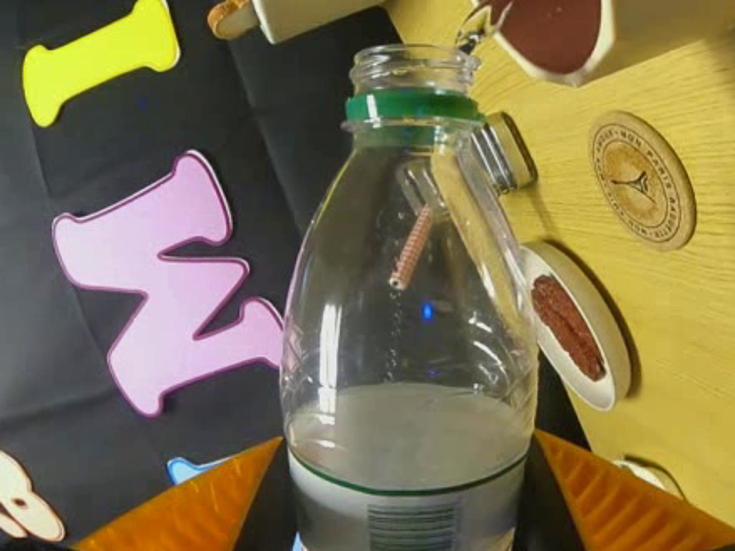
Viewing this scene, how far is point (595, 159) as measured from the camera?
0.37 metres

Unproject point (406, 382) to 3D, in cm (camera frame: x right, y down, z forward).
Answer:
(0.7, 2.5, 11.0)

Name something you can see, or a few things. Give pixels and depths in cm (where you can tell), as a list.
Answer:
- small white dish [578,327]: 47.4 cm
- clear plastic bottle [411,334]
- round wooden coaster [642,178]: 31.4 cm

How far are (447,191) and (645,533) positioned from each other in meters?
0.09

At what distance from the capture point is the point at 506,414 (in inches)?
4.50

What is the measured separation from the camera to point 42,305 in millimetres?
789

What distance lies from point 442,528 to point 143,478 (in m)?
0.86

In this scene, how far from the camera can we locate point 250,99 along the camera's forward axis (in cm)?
74.7

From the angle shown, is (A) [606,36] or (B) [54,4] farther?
(B) [54,4]

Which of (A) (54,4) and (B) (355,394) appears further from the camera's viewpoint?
(A) (54,4)

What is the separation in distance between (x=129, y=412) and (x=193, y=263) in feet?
0.98

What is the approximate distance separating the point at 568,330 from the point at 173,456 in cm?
64.2

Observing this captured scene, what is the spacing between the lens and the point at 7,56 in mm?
766

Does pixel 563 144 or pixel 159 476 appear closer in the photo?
pixel 563 144

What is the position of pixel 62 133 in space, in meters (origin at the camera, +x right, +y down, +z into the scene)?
(-0.504, -0.248, 0.769)

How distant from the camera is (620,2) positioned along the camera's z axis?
0.10m

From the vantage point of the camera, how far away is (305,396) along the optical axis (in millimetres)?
118

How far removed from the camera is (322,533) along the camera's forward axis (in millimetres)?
120
